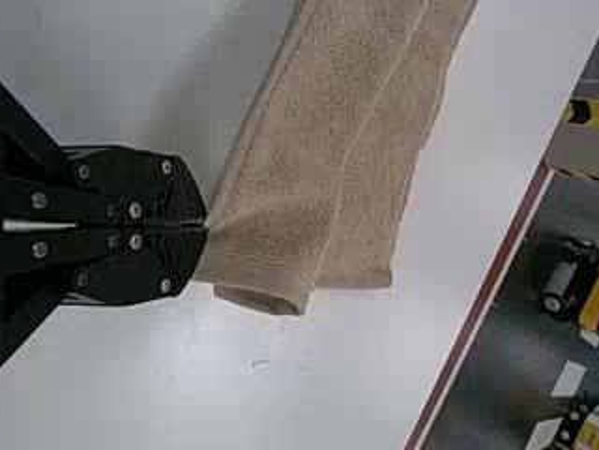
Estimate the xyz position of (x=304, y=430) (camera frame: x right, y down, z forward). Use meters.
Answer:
(0.005, 0.189, 0.376)

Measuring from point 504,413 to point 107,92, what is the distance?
4.81 metres

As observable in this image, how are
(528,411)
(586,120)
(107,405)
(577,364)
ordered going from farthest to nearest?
(577,364), (528,411), (586,120), (107,405)

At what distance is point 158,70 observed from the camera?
0.718ft

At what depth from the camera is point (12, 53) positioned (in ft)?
0.60

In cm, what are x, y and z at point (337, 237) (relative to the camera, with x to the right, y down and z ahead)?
(3.2, 1.0, 32.9)

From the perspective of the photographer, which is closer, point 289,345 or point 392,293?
point 289,345

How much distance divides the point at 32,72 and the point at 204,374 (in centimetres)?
20.3

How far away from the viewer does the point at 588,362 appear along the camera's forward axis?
6434 millimetres

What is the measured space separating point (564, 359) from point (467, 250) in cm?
595.3

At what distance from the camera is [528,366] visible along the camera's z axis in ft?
13.20

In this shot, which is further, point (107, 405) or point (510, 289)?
point (510, 289)

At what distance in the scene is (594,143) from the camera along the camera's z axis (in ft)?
6.52

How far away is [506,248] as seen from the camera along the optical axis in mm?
2659

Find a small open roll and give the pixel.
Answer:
[262, 300]

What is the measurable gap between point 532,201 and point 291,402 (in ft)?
9.31

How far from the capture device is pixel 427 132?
1.147 feet

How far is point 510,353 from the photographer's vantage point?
348.7cm
